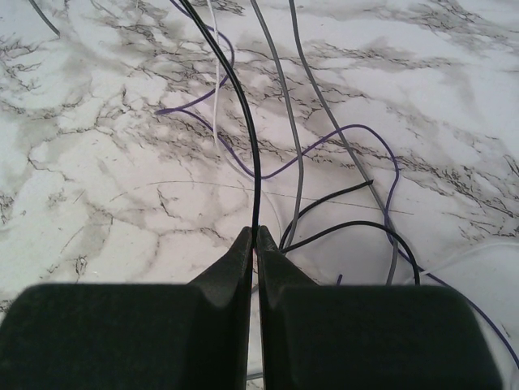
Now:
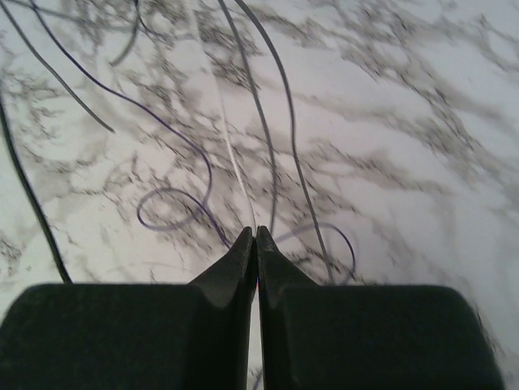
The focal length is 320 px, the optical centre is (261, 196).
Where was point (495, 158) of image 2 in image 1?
[499, 24]
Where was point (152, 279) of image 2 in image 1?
[161, 198]
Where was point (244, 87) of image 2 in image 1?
[227, 10]
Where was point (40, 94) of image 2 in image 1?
[14, 53]
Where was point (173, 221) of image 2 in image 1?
[174, 139]
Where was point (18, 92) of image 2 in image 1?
out of view
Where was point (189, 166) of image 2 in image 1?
[182, 87]
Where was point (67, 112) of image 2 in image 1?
[45, 63]
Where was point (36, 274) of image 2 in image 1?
[33, 216]
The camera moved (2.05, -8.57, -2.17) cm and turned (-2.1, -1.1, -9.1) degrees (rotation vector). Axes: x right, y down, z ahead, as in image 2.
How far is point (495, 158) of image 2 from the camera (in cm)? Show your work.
In image 1: (499, 24)
Lens distortion: small
Without the rotation = (499, 24) rotated by (2.1, 1.1, 9.1) degrees = (539, 48)
Shift in y = 48 - 158 = -110 px
Pixels from centre = 48 - 196 = -148 px
Depth = (focal length * move down - pixels from centre * move ahead) / shift = (320 * (-8.57) - (-148) * (-2.17)) / (-110) = (-2742.4 - 321.16) / (-110) = -3063.56 / (-110) = 27.9 cm
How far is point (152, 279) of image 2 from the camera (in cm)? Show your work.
In image 1: (161, 198)
Lens distortion: small
Without the rotation = (161, 198) rotated by (2.1, 1.1, 9.1) degrees = (169, 171)
Shift in y = 171 - 279 = -108 px
Pixels from centre = 171 - 196 = -25 px
Depth = (focal length * move down - pixels from centre * move ahead) / shift = (320 * (-8.57) - (-25) * (-2.17)) / (-108) = (-2742.4 - 54.25) / (-108) = -2796.65 / (-108) = 25.9 cm
